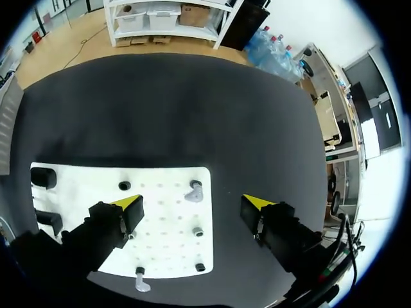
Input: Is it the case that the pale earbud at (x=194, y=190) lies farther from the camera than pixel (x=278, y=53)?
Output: No
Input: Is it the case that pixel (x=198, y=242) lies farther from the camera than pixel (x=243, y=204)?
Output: Yes
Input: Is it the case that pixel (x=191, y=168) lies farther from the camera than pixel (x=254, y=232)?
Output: Yes
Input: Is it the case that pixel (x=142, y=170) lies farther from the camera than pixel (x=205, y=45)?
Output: No
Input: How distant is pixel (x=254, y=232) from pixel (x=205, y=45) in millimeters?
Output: 1646
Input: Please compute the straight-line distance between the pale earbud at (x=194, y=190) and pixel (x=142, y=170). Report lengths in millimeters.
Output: 62
